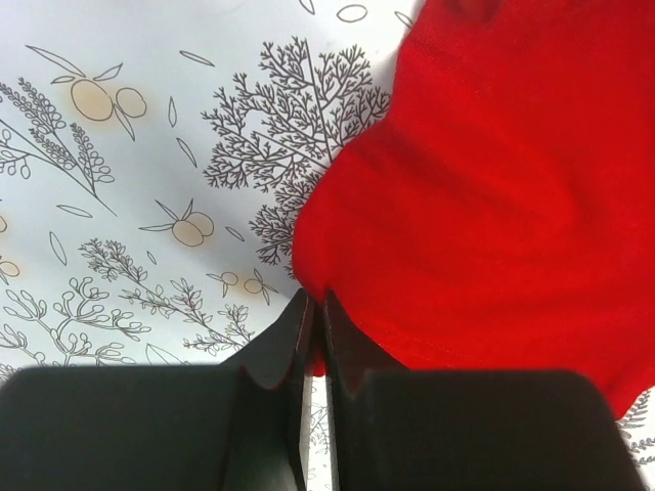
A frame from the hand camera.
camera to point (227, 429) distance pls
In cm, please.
I'd estimate 3.1 cm.

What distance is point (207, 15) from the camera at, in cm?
Its depth is about 10.0 cm.

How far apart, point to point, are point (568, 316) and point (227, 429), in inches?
6.2 in

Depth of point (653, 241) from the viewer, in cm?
Estimated at 13.2 cm.

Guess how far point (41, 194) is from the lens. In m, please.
Estimated at 0.128 m.

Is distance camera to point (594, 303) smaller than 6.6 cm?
no

